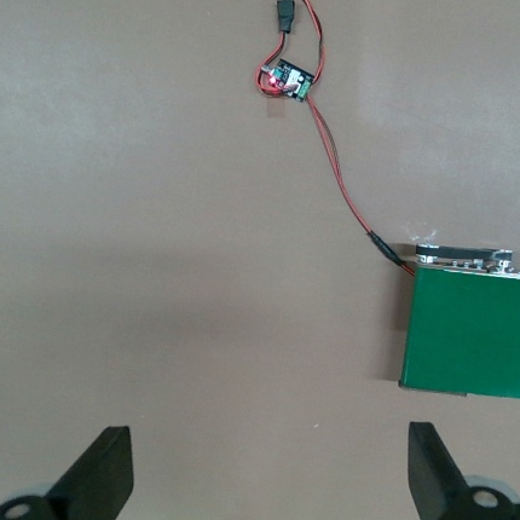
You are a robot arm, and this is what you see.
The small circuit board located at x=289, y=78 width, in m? It measures about 0.03 m.
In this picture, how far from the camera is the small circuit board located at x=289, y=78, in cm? I'd estimate 58 cm.
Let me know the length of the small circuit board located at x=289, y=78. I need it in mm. Probably 53 mm.
